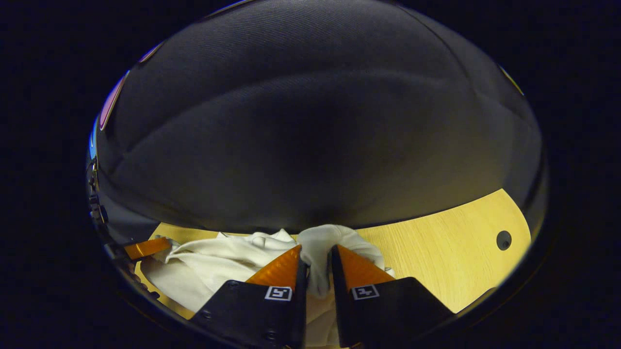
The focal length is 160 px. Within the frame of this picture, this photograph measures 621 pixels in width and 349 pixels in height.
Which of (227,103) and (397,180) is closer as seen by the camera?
(227,103)

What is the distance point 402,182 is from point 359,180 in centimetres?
5.1

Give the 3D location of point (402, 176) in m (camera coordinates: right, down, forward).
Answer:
(0.092, -0.002, 0.137)

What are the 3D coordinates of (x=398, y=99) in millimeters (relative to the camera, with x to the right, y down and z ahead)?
(59, -61, 81)

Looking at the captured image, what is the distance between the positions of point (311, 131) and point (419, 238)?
232mm

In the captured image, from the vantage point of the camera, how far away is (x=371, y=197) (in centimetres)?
16.1

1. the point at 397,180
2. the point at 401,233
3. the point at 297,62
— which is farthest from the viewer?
the point at 401,233

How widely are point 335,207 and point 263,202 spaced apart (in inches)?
3.20

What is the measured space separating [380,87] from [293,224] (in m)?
0.204

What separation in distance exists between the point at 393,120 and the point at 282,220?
0.599ft

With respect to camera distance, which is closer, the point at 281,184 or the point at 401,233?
the point at 281,184

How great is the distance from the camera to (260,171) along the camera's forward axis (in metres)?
0.130

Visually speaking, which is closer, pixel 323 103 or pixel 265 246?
pixel 323 103

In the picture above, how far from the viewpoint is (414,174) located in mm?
135

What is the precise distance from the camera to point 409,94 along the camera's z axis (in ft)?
0.251

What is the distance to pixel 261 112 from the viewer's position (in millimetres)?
90

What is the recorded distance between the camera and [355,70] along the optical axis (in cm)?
6.9

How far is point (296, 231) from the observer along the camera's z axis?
0.752 ft

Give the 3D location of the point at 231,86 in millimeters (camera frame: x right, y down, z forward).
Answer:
(-51, -67, 73)

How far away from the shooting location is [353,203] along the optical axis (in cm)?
17.0

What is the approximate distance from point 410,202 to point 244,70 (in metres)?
0.233

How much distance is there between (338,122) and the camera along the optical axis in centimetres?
9.7

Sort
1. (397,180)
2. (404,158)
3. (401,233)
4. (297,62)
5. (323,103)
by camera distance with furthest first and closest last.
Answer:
(401,233) → (397,180) → (404,158) → (323,103) → (297,62)
